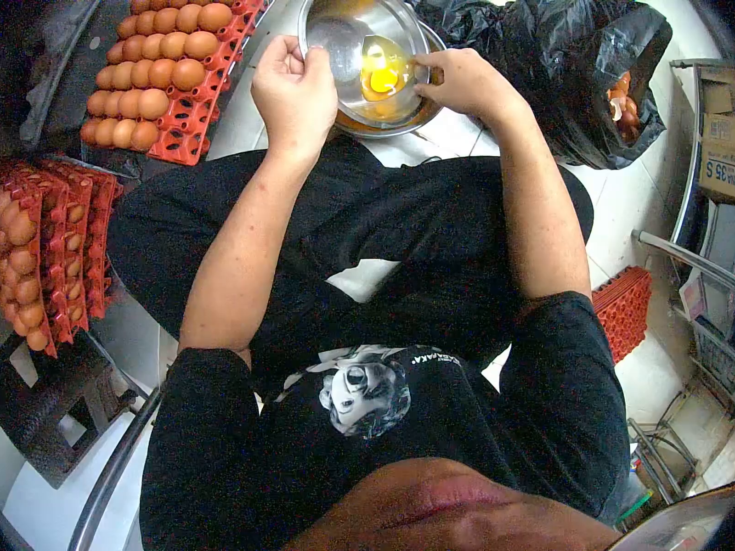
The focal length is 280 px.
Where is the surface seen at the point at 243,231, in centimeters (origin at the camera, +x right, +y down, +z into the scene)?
(-12.1, -4.3, 25.6)

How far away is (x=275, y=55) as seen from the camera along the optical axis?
0.20m

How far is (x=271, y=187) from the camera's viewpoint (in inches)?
9.61

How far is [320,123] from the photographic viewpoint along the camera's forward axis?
23.3 cm

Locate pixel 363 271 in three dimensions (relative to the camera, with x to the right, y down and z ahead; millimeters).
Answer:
(-10, -9, 611)

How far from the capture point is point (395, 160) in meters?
0.50

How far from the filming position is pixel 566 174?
339mm

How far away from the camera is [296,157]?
0.24m

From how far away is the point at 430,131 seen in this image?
601 mm

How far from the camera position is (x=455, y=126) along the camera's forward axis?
63.6 cm

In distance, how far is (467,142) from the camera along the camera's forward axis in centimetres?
56.8

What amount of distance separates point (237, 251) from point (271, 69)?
0.592 ft

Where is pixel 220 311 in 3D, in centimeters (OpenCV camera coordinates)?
(-15.6, 3.8, 27.1)
